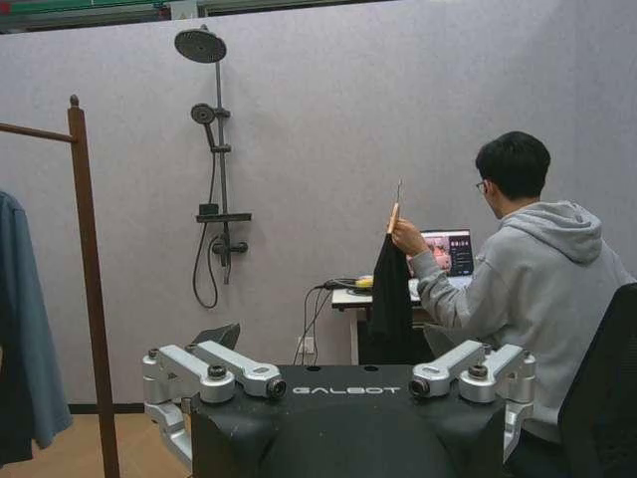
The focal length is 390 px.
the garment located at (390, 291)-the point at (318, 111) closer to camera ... the garment located at (390, 291)
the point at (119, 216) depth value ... 2.19 m
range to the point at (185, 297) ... 2.19 m
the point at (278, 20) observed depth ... 2.03 m
